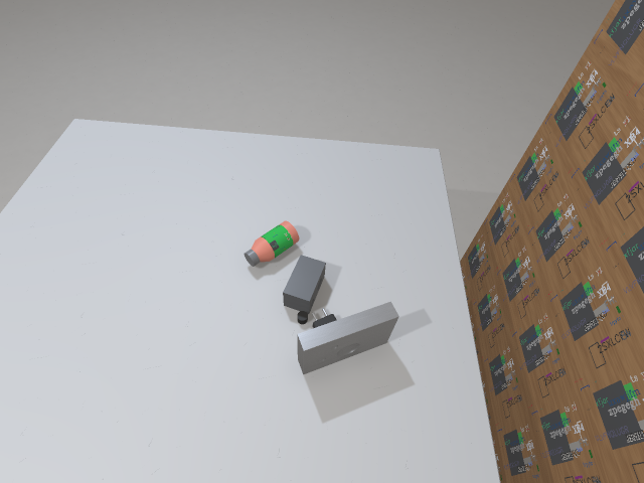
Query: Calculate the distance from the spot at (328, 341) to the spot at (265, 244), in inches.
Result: 9
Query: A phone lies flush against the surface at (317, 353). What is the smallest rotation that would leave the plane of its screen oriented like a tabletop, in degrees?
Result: 89
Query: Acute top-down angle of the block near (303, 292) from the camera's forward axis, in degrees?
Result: 16
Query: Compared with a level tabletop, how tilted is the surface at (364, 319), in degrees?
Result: 0
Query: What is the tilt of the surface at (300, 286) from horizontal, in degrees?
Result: 0
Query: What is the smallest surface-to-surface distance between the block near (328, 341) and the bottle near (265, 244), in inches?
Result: 7
